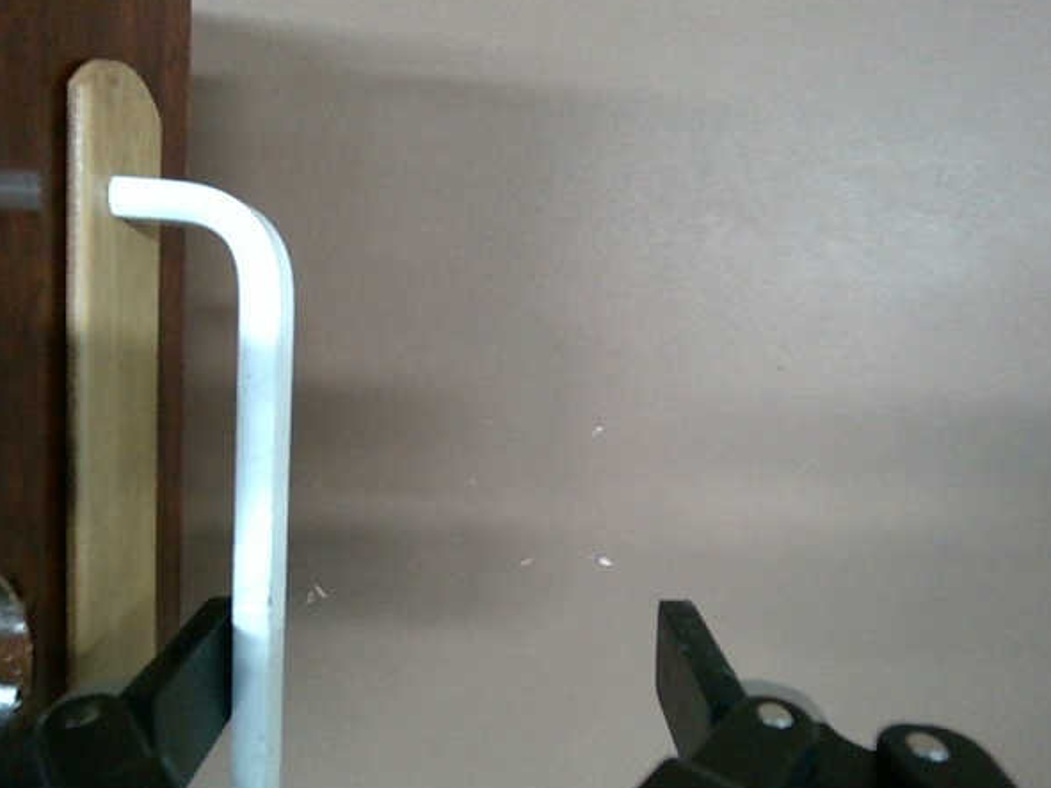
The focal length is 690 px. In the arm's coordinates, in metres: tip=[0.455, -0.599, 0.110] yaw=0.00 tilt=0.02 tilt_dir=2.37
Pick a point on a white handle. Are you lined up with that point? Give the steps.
White handle: pixel (155, 200)
Going straight down, the gripper lands at: (478, 512)
Gap right in the picture ≈ -0.052 m
Gap up in the picture ≈ 0.099 m
Picture right, in the arm's axes = (cos(yaw), sin(yaw)) = (cos(0.00), sin(0.00)) = (1.000, 0.000)
Picture up, in the arm's axes = (-sin(yaw), cos(yaw)) = (0.000, 1.000)
Move = gap right × picture right + gap up × picture up = -0.052 × (1.000, 0.000) + 0.099 × (0.000, 1.000) = (-0.052, 0.099) m
Goal = tip + move = (0.455, -0.599) + (-0.052, 0.099) = (0.403, -0.500) m
Distance to move = √((-0.052)² + 0.099²) = 0.112 m
Lined up (within 0.02 m)? 0.112 ≥ 0.02, so no
